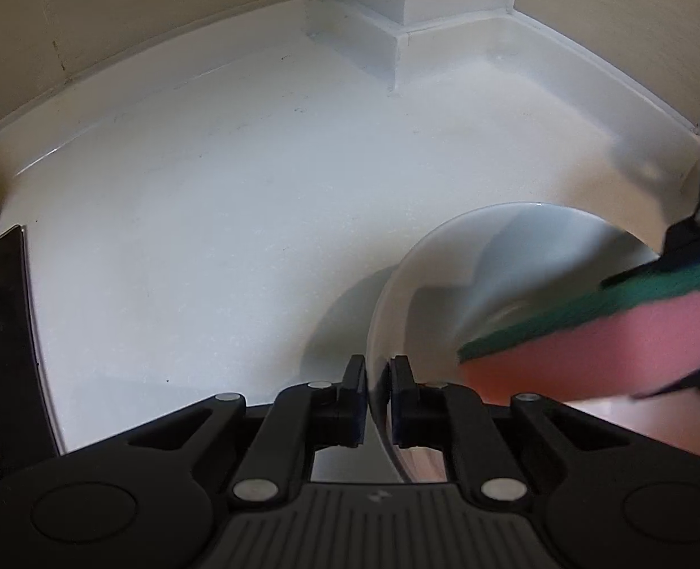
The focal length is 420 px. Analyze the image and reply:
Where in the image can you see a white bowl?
(528,250)

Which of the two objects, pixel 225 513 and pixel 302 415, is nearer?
pixel 225 513

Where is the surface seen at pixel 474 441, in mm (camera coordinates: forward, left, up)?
(75, -23, -30)

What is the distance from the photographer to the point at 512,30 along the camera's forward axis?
0.402 m

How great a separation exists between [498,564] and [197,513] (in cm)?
4.2

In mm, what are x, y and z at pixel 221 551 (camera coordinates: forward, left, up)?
(47, 18, -35)

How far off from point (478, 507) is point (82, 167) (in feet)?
1.368

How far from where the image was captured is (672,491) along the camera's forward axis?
4.7 cm

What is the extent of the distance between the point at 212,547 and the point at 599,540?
0.170 ft

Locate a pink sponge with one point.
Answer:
(608, 345)

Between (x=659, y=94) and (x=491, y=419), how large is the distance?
427 millimetres

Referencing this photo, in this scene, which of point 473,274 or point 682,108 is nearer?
point 473,274

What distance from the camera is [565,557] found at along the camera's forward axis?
0.042m

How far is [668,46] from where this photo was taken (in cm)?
28.8

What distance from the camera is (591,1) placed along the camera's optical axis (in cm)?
31.1

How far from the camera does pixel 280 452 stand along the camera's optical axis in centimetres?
7.3

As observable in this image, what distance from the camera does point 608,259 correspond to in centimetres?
19.5

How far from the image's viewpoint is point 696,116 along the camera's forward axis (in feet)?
1.018

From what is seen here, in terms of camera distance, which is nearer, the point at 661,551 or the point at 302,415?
the point at 661,551
